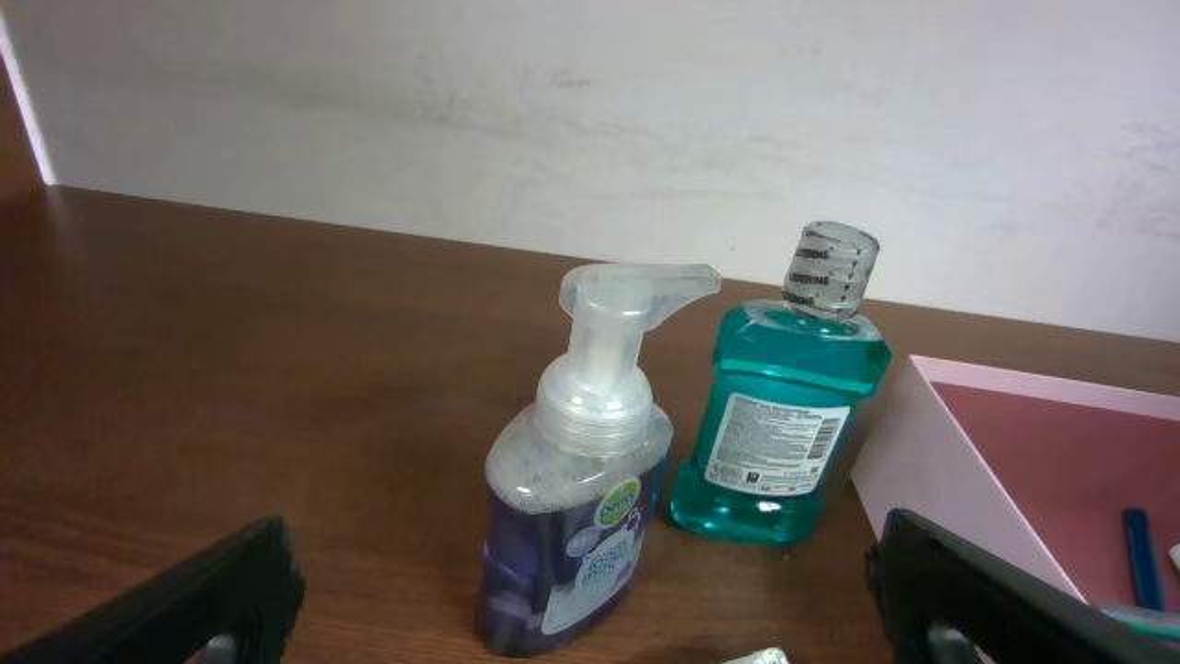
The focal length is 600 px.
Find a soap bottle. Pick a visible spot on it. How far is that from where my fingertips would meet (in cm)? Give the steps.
Where the fingertips would meet: pixel (585, 546), depth ≈ 9.5 cm
Soap bottle: pixel (576, 467), depth ≈ 20.5 cm
Ahead = object depth - fingertip depth = 20.5 - 9.5 = 11.0 cm
Right of the fingertips ≈ -0.4 cm
Down from the fingertips ≈ 1.2 cm
Distance = sqrt(ahead^2 + right^2 + down^2) = sqrt(11.0^2 + (-0.4)^2 + 1.2^2) = 11.1 cm
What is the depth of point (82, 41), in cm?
54.4
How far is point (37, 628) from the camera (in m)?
0.24
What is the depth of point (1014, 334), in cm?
60.5
